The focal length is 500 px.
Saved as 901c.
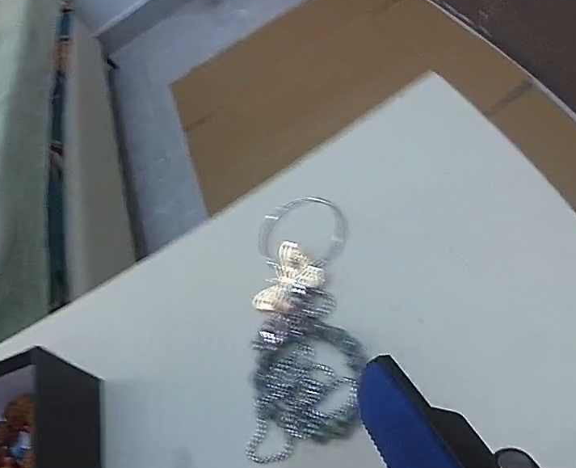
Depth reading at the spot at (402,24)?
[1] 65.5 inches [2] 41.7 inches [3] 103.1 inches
2
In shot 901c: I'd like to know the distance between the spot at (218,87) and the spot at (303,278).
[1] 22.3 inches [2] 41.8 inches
2
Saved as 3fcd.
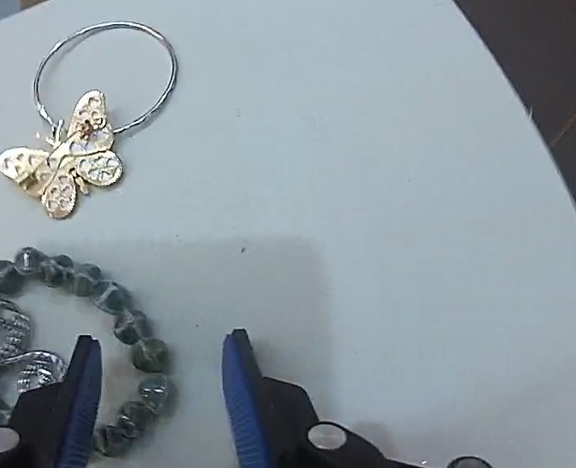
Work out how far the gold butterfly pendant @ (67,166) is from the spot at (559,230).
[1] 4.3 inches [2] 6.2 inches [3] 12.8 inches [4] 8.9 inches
2
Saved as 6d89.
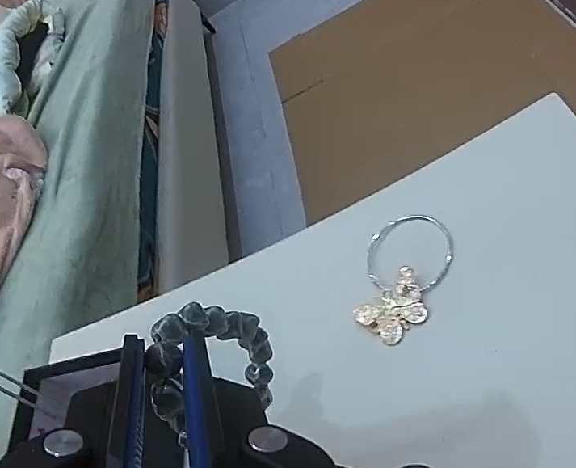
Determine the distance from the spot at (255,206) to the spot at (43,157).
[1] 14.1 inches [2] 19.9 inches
2
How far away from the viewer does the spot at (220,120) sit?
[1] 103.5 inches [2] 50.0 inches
2
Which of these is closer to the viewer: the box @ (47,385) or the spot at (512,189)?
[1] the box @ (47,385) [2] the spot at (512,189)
2
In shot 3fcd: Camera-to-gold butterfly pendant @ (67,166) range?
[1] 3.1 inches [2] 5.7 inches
2
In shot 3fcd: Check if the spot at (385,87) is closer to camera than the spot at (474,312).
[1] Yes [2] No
2
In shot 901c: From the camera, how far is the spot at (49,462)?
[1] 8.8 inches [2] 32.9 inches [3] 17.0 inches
1
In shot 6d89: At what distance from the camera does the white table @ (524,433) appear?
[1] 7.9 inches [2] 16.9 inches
1
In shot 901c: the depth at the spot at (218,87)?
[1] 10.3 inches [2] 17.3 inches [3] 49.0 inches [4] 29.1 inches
3
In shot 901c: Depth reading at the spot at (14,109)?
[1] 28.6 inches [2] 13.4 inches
1
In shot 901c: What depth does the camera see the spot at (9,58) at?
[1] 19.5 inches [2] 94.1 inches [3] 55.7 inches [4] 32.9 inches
4
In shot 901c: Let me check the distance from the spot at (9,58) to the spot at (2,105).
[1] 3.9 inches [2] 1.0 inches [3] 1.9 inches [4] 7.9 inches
4
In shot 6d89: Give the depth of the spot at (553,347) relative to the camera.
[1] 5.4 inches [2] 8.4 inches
2
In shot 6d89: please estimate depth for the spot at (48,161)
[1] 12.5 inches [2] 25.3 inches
2
